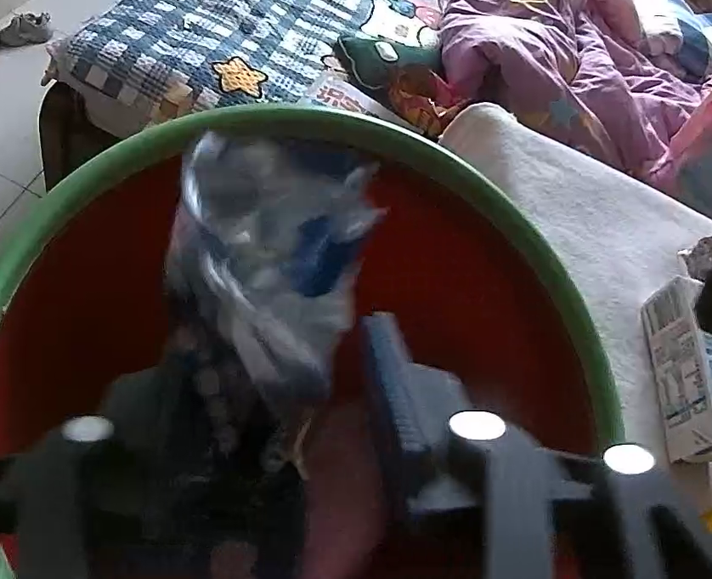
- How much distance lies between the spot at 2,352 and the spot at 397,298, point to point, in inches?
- 6.8 inches
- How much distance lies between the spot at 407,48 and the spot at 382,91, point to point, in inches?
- 6.2 inches
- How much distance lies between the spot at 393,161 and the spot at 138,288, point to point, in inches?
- 4.8 inches
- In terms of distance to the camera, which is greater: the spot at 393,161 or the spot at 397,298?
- the spot at 397,298
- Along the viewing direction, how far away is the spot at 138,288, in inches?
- 8.1 inches
